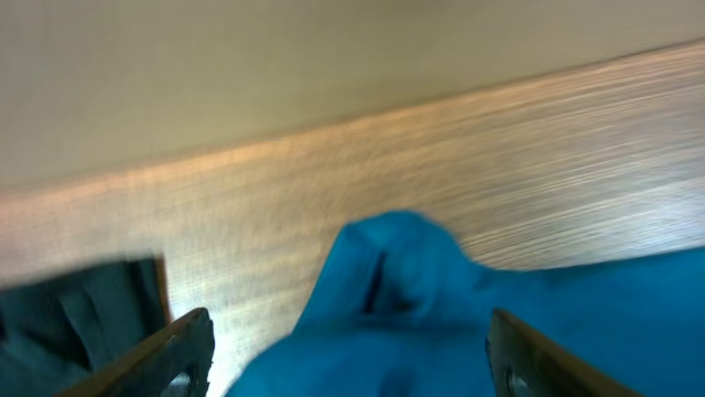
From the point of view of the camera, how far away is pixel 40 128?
0.562ft

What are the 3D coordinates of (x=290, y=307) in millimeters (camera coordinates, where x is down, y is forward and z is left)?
(63, 208, 37)

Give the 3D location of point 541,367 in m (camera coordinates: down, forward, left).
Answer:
(0.033, 0.069, -0.037)

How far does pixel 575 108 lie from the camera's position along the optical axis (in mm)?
246

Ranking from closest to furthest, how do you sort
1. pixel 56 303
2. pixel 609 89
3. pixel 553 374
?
1. pixel 553 374
2. pixel 56 303
3. pixel 609 89

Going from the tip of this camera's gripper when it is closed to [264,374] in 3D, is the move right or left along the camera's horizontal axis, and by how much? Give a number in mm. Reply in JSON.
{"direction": "left", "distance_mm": 47}

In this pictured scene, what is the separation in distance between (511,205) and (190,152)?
0.211 m

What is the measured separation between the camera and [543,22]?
19.4 cm

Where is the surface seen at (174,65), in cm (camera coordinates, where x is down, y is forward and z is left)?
(-5.8, 15.4, 7.7)

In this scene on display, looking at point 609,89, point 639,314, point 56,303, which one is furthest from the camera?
point 609,89

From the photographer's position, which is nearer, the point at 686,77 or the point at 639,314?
the point at 639,314

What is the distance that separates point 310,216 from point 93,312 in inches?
4.92

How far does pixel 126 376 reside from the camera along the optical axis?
0.061 m

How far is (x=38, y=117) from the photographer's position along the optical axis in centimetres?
16.4

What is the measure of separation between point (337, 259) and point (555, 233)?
0.136 meters

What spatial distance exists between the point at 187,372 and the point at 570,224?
8.87 inches

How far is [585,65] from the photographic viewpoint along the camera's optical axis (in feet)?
0.841

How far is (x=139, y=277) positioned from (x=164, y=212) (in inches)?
1.70

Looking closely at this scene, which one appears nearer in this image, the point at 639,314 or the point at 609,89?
the point at 639,314

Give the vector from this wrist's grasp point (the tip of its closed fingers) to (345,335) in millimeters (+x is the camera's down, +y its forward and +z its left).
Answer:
(41, 101, 3)

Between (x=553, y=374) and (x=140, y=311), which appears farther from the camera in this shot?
(x=140, y=311)

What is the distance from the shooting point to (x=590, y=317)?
0.206 m

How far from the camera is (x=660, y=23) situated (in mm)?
229

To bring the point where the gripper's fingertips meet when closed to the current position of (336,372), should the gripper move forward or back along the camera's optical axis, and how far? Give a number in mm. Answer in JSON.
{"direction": "forward", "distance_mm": 94}

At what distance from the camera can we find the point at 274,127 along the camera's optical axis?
230mm

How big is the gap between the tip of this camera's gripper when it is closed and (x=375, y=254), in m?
0.118

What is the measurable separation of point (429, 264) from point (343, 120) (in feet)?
0.359
